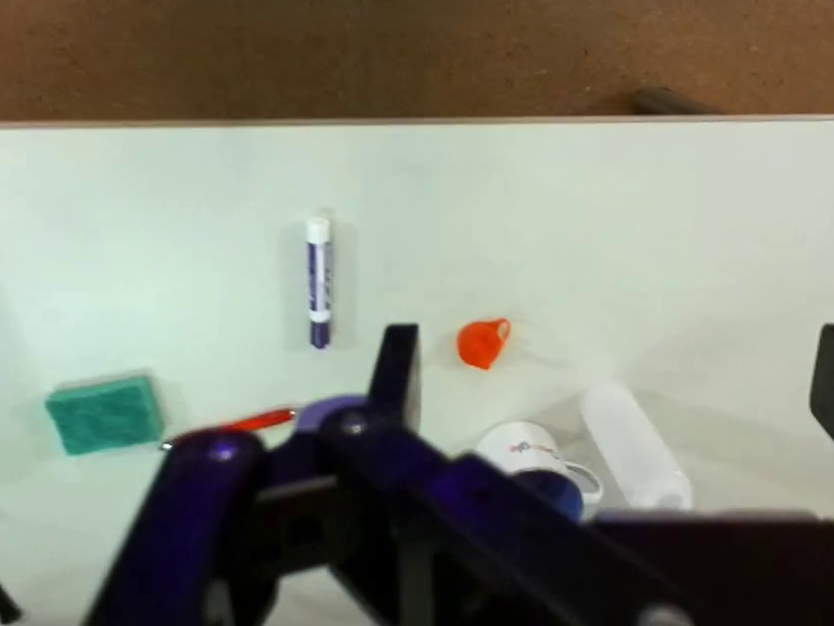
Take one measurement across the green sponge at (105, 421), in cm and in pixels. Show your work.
Real span ≈ 6.4 cm
Edges: (99, 381), (110, 449)
Span in pixels = √((110 − 99)² + (449 − 381)²) = 69 px
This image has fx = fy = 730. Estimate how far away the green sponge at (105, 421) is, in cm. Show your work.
Depth = focal length × real span ÷ span in pixels = 730 × 6.4 ÷ 69 = 67.7 cm
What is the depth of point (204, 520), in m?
0.092
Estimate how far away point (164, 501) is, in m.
0.097
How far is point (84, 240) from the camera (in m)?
0.602
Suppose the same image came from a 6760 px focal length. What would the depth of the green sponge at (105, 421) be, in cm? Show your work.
Depth = focal length × real span ÷ span in pixels = 6760 × 6.4 ÷ 69 = 627.0 cm
